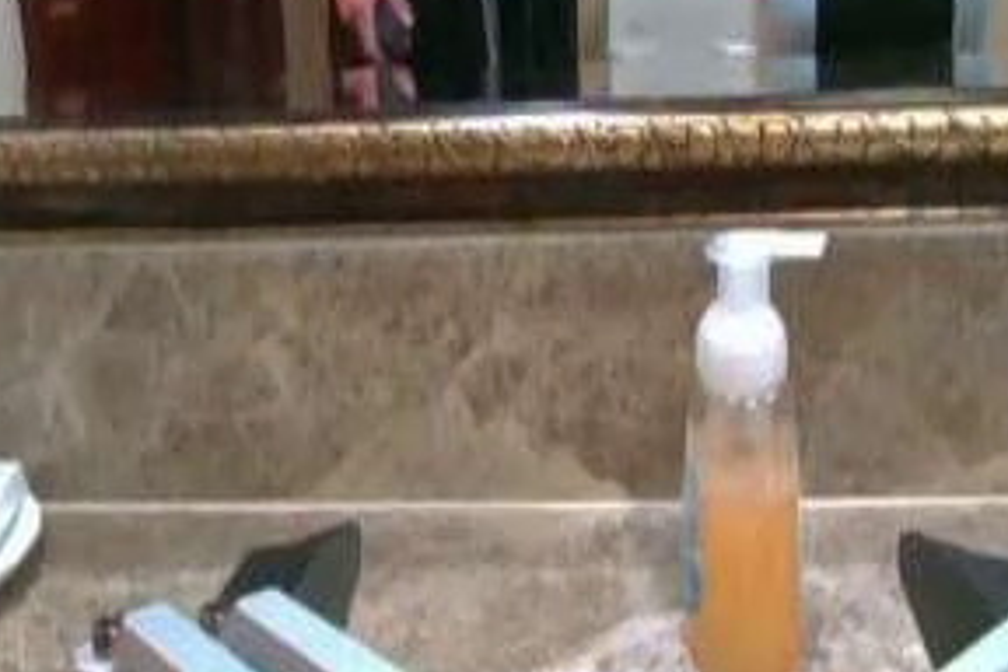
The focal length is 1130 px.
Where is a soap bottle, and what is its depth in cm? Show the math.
Position in the image: (743, 470)
Edge pixels: (689, 454), (797, 461)
Span in the image = sqrt((797 - 689)^2 + (461 - 454)^2) = 108 px
Real span ≈ 4.0 cm
Distance = focal length * real span / span in the image = 1130 * 4.0 / 108 = 41.9 cm
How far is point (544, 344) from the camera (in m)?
0.511
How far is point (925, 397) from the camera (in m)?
0.505
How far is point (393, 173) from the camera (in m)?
0.499
